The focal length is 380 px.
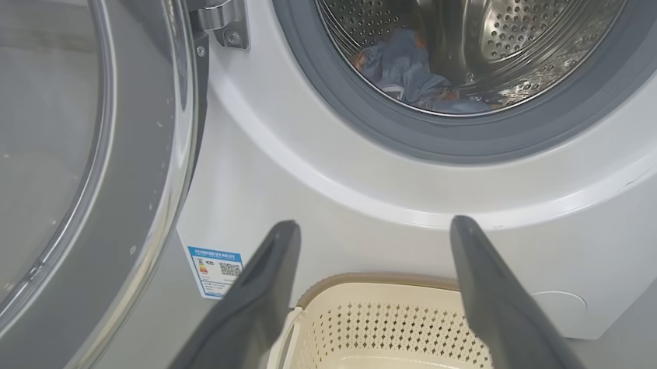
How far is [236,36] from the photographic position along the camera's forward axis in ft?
1.025

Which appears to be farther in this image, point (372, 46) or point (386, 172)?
point (372, 46)

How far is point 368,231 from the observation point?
413mm

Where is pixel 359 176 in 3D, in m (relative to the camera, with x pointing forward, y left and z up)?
(0.388, -0.032, 0.008)

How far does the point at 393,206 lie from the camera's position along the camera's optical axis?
40.0 centimetres

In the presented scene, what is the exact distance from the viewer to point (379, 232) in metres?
0.412

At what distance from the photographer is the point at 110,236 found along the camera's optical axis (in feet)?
0.695

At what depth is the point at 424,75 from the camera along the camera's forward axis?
1.636 ft

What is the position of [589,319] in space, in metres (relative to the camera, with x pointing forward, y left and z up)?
(0.449, -0.332, -0.175)

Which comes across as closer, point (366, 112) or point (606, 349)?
point (366, 112)

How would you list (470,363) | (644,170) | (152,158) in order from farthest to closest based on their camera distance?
(470,363) → (644,170) → (152,158)

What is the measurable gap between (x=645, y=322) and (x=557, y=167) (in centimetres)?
39.9

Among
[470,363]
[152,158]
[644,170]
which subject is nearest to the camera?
[152,158]

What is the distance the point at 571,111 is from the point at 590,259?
0.182 metres

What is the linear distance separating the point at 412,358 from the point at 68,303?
0.414 m

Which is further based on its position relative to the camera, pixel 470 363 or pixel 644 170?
pixel 470 363

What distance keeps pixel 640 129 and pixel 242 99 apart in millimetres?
359

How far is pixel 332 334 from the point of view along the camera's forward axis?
481 mm

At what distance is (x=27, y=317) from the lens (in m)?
0.206

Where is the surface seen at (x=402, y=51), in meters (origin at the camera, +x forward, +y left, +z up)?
(0.523, -0.105, 0.190)

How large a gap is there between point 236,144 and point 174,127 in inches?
7.27

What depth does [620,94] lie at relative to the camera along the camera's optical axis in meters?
0.281

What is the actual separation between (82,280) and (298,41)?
21.6cm
